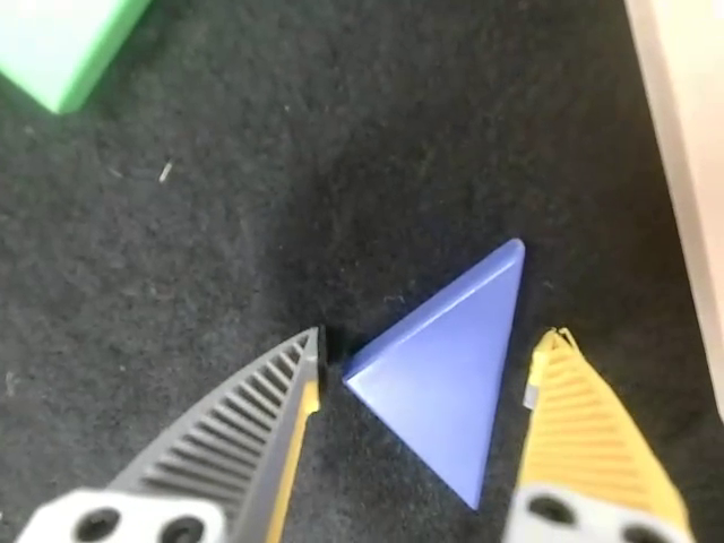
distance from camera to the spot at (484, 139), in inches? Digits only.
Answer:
4
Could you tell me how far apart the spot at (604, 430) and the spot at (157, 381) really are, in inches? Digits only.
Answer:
4
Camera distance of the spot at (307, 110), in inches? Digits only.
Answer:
4
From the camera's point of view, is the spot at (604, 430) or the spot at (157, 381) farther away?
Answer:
spot at (157, 381)
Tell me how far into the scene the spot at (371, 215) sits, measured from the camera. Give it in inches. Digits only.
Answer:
4
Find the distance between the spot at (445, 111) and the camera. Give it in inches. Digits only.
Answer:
4
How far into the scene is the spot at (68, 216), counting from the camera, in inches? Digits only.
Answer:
4
